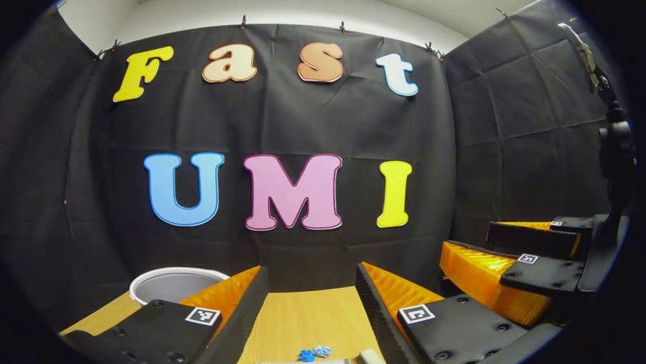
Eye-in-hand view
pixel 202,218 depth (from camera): 673 mm.
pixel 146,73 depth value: 664 mm.
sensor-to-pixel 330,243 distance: 737 mm.
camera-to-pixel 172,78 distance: 706 mm.
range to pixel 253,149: 750 mm.
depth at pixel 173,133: 682 mm.
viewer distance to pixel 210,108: 736 mm.
